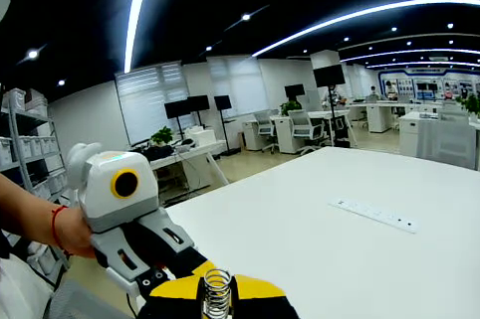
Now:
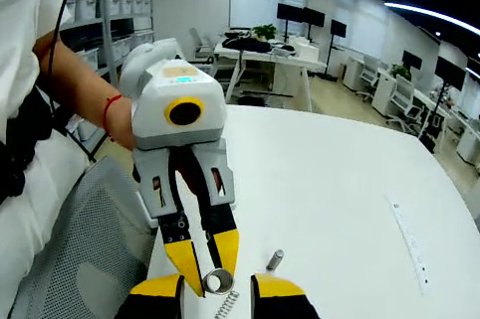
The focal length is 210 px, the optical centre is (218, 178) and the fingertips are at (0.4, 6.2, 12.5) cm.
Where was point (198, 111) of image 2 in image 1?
[136, 179]
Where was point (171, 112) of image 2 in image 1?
[116, 184]
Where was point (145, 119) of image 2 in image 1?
[96, 198]
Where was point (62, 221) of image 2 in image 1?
out of view
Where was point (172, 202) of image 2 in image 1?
[143, 263]
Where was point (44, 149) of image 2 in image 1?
[8, 267]
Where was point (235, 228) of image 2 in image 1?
[206, 259]
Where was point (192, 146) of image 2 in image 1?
[139, 219]
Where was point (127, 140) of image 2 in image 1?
[82, 237]
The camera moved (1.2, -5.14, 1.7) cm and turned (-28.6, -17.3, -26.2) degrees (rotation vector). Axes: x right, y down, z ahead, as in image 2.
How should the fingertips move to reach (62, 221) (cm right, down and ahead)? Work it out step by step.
In image 1: out of view, so can't triangulate
Estimated depth ≈ 23.5 cm
Right of the camera ≈ -22.3 cm
Down from the camera ≈ 6.1 cm
From the fingertips = (right, down, depth) - fingertips = (-22.3, 6.1, 23.5) - (0.4, 6.2, 12.5) = (-22.7, -0.1, 11.0) cm
Would closing now pinch that exact spot? no
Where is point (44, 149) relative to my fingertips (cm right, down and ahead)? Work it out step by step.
In image 1: (8, 267)
Lens distortion: too large to triangulate
Estimated depth ≈ 17.8 cm
Right of the camera ≈ -20.0 cm
Down from the camera ≈ -3.3 cm
From the fingertips = (right, down, depth) - fingertips = (-20.0, -3.3, 17.8) - (0.4, 6.2, 12.5) = (-20.4, -9.5, 5.3) cm
Would closing now pinch that exact spot? no
